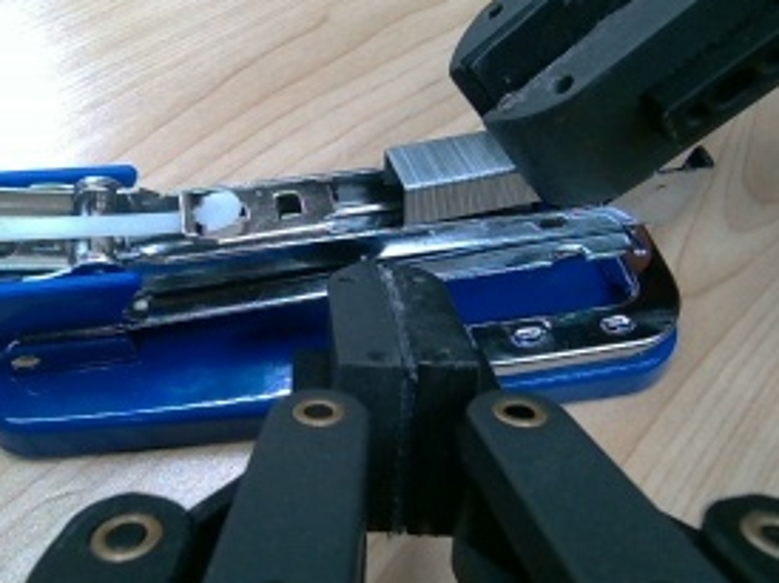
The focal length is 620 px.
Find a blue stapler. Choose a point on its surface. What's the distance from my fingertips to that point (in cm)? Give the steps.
Where the fingertips would meet: pixel (371, 348), depth ~ 11.4 cm
Blue stapler: pixel (69, 243), depth ~ 9.7 cm
Forward = object depth - fingertip depth = 9.7 - 11.4 = -1.7 cm
Right of the fingertips ~ -4.9 cm
Down from the fingertips ~ -1.8 cm
Distance = sqrt(forward**2 + right**2 + down**2) = sqrt((-1.7)**2 + (-4.9)**2 + (-1.8)**2) = 5.5 cm
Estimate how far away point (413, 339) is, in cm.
7.1
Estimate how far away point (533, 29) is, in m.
0.106
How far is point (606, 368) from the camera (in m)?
0.117
